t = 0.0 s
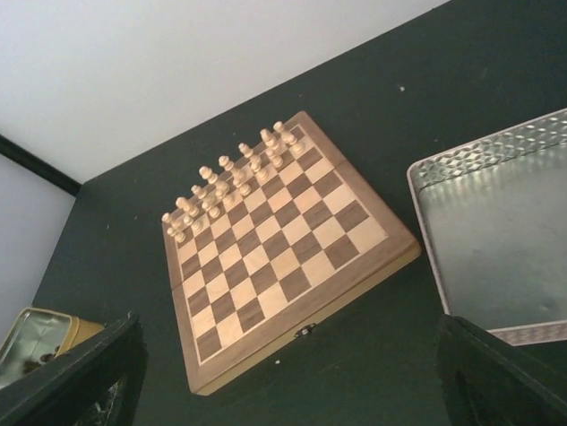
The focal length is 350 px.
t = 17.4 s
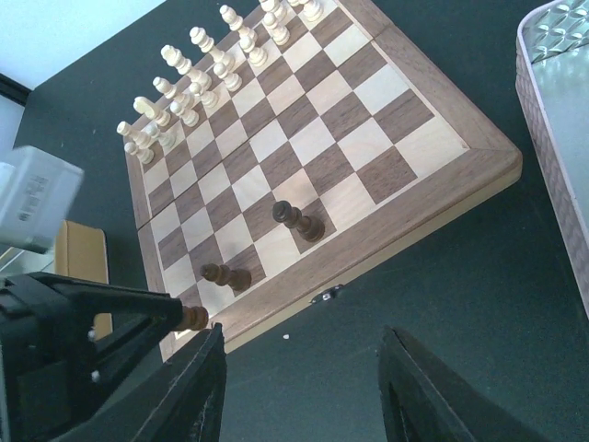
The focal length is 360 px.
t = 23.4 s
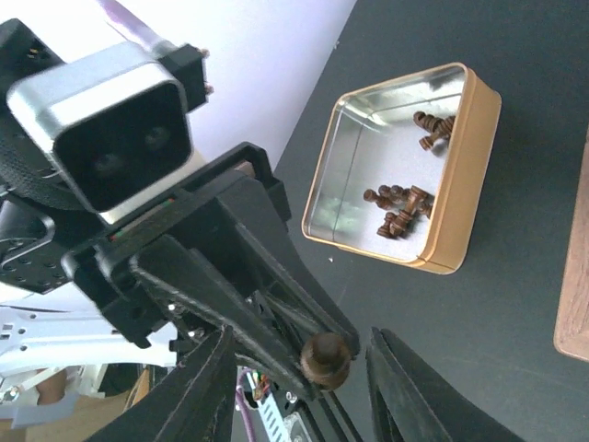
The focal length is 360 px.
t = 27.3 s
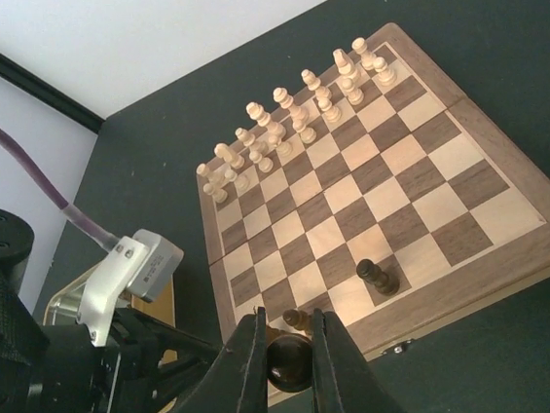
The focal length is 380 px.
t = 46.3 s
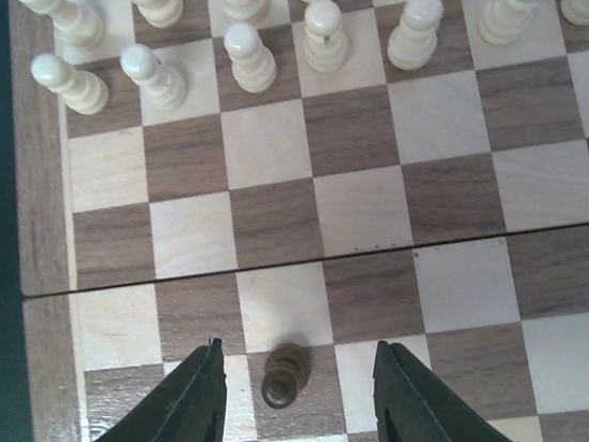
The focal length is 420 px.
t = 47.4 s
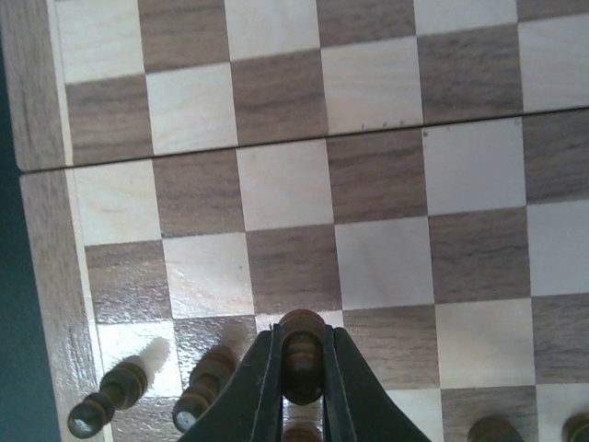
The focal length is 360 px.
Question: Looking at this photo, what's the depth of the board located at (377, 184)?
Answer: Around 11.8 cm.

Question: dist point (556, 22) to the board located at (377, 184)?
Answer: Best guess: 7.2 cm.

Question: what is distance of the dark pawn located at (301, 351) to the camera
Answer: The dark pawn located at (301, 351) sits about 8.1 cm away.

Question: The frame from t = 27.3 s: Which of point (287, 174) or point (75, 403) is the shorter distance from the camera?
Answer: Closer: point (75, 403)

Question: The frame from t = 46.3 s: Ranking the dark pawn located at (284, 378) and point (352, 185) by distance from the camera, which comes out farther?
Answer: Point (352, 185) lies farther out.

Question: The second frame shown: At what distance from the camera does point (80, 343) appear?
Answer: Estimated at 15.8 cm.

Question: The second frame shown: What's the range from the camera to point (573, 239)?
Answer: The camera is 16.9 cm from point (573, 239).

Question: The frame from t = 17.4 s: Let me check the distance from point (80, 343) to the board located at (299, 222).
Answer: I'd say 13.0 cm.

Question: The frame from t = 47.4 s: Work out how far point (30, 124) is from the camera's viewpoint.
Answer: Estimated at 13.1 cm.

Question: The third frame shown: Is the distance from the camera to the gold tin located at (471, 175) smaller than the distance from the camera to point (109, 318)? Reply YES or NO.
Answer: NO

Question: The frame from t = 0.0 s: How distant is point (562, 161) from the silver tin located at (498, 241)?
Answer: Somewhere around 9.7 cm.

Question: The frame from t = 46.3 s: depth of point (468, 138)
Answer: About 14.4 cm from the camera.

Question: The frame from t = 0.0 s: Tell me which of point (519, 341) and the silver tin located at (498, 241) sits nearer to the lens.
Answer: That's point (519, 341).

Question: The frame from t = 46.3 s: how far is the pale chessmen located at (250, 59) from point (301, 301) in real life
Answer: My estimate is 8.3 cm.

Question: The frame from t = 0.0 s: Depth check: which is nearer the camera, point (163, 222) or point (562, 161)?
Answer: That's point (562, 161).

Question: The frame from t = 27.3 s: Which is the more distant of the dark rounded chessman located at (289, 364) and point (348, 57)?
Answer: Point (348, 57) is the more distant one.

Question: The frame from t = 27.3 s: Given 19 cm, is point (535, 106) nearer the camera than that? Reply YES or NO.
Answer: NO

